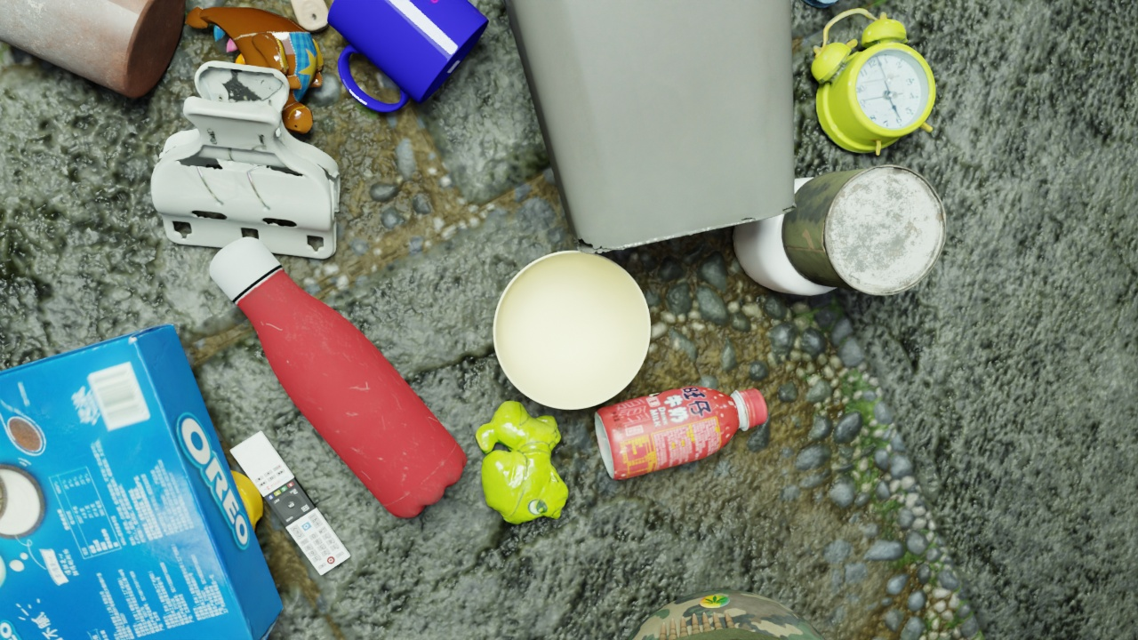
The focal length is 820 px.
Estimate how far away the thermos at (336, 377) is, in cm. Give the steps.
Edge pixels: (224, 246), (440, 498)
Real size parallel to the image plane ≈ 24.8 cm
Apparent size = √((440 - 224)² + (498 - 246)²) = 332 px
Distance from the camera = focal length × real size / apparent size = 820 × 24.8 / 332 = 61.3 cm
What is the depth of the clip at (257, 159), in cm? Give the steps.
Edge pixels: (222, 61), (222, 247)
Real size parallel to the image plane ≈ 13.2 cm
Apparent size = 247 - 61 = 186 px
Distance from the camera = focal length × real size / apparent size = 820 × 13.2 / 186 = 58.2 cm
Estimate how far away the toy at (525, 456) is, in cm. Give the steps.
Edge pixels: (516, 401), (516, 524)
Real size parallel to the image plane ≈ 10.0 cm
Apparent size = 524 - 401 = 123 px
Distance from the camera = focal length × real size / apparent size = 820 × 10.0 / 123 = 66.7 cm
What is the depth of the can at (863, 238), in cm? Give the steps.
Edge pixels: (782, 230), (945, 230)
Real size parallel to the image plane ≈ 11.9 cm
Apparent size = 945 - 782 = 163 px
Distance from the camera = focal length × real size / apparent size = 820 × 11.9 / 163 = 59.9 cm
